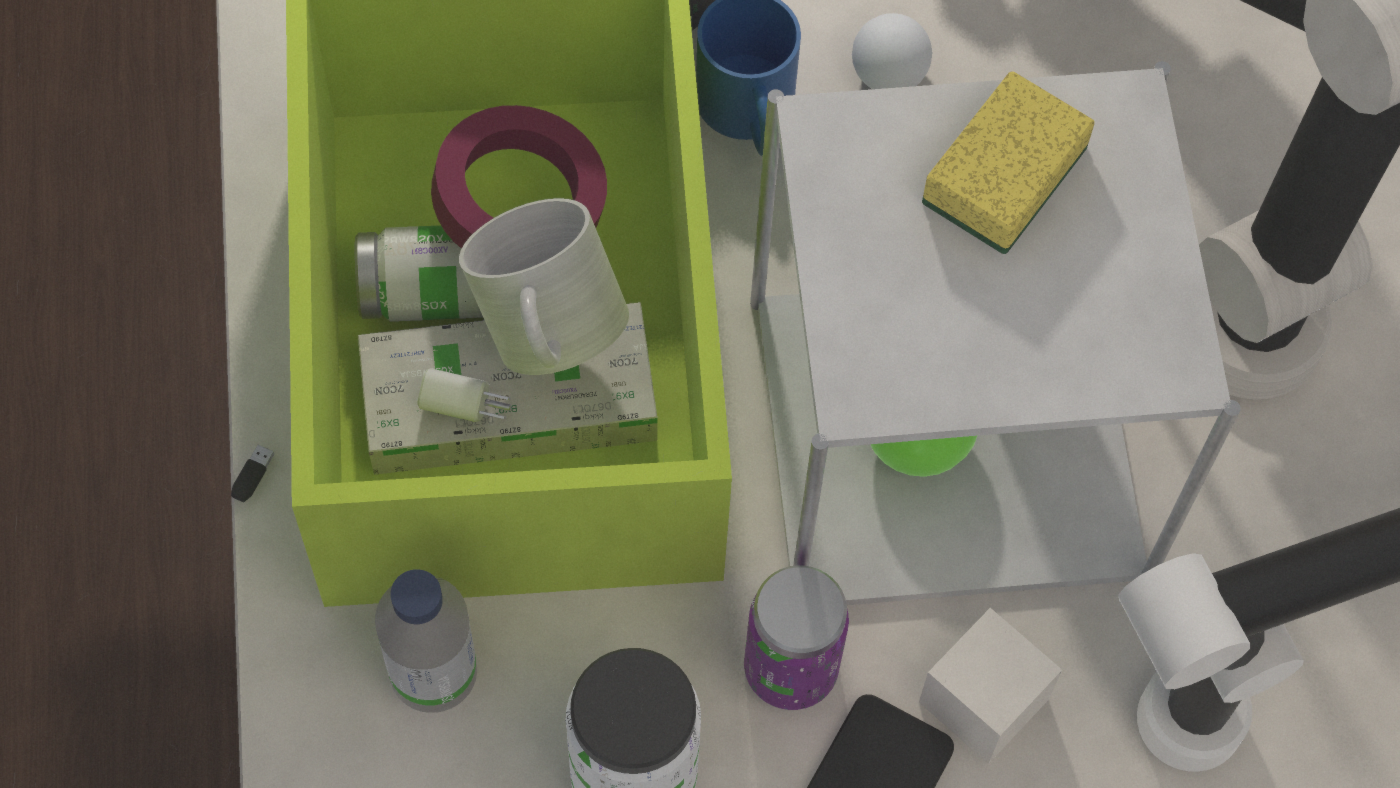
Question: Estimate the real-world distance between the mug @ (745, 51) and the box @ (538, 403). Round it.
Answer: 1 ft.

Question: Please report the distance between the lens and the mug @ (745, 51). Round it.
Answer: 6 ft.

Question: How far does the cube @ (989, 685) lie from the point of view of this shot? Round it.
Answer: 5 ft.

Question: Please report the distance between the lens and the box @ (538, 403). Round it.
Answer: 6 ft.

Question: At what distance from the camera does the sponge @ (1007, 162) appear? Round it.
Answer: 5 ft.

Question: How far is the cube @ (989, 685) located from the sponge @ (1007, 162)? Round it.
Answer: 1 ft.

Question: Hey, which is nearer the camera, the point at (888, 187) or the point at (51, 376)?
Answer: The point at (888, 187).

